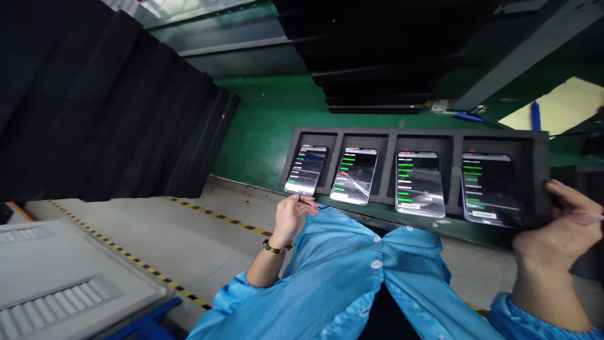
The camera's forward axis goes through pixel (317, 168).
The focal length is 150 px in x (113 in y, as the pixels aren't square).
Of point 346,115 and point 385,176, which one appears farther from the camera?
point 346,115

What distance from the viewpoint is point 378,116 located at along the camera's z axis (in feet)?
1.237

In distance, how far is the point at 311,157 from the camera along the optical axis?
379 mm

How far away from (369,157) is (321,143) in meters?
0.133

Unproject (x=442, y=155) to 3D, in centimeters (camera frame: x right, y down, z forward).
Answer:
(25.4, -3.5, 29.8)

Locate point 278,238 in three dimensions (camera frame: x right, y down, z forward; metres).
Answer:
(-0.078, 0.186, 0.296)

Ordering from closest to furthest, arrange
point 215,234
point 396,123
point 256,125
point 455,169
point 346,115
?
1. point 455,169
2. point 396,123
3. point 346,115
4. point 256,125
5. point 215,234

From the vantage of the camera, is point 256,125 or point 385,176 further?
point 256,125

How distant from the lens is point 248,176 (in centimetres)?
44.9

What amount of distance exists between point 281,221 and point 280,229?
0.020 metres

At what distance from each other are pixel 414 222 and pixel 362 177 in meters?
0.159

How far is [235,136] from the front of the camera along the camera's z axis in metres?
0.497

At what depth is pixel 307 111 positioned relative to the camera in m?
0.442

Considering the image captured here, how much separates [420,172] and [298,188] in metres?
0.264

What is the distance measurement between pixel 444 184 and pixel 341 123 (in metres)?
0.295

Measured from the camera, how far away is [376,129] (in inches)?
13.72

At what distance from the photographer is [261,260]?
0.944ft

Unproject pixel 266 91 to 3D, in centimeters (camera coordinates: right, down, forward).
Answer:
(-18.1, -36.2, 51.6)

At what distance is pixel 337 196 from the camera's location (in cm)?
31.5

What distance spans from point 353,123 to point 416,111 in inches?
5.76

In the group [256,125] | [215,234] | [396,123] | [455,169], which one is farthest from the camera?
[215,234]

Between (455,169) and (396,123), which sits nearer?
(455,169)

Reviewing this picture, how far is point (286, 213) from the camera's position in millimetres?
303
